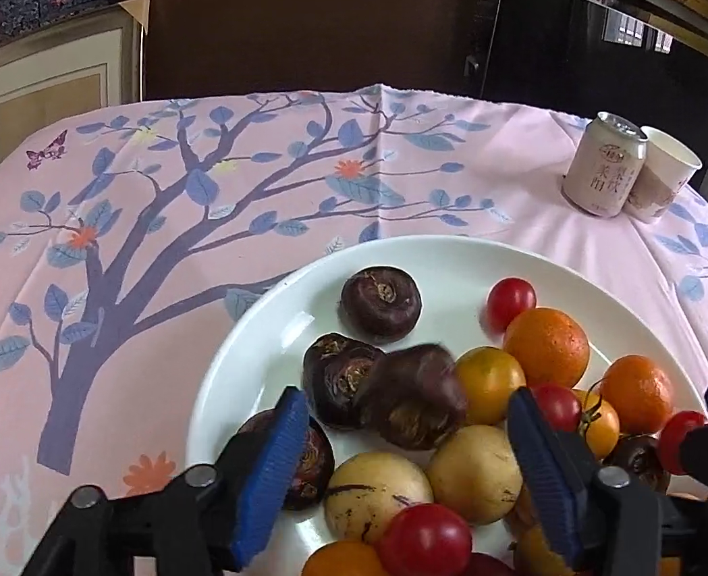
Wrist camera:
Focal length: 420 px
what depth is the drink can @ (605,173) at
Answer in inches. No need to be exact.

12 inches

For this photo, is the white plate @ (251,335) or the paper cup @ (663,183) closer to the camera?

the white plate

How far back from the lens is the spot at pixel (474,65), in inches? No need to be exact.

37 inches

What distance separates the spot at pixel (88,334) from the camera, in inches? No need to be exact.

8 inches

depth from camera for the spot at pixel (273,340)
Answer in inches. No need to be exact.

8 inches

